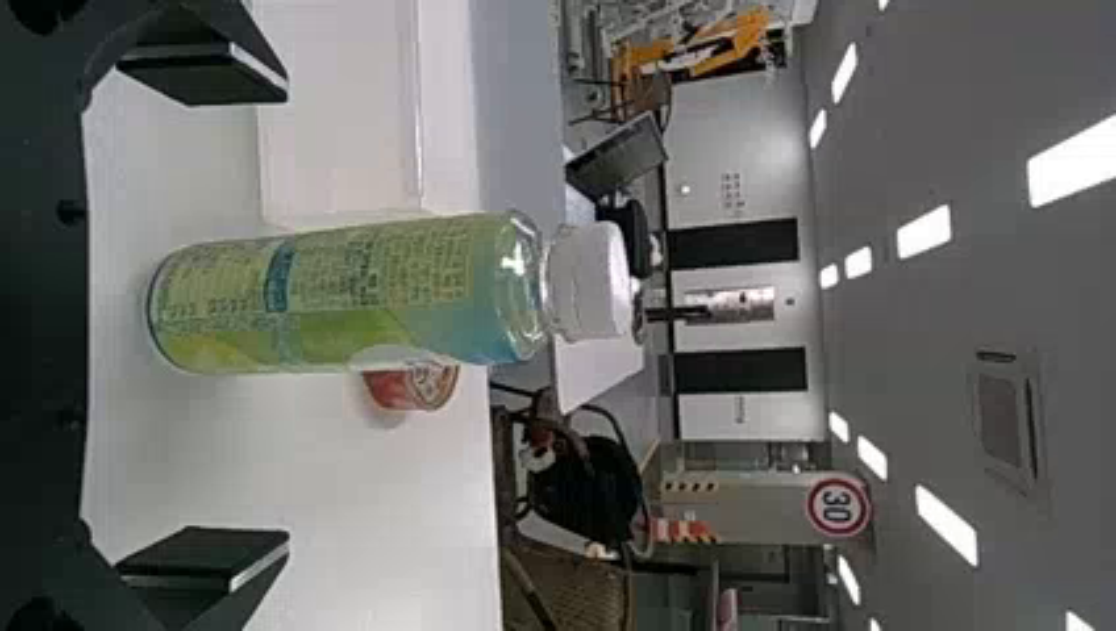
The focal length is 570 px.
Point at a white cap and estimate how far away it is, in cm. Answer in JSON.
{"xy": [588, 266], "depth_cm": 17.7}
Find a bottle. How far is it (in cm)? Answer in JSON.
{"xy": [377, 295], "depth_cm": 18.5}
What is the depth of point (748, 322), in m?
6.754
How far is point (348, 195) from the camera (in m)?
0.261
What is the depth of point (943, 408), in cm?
410.1
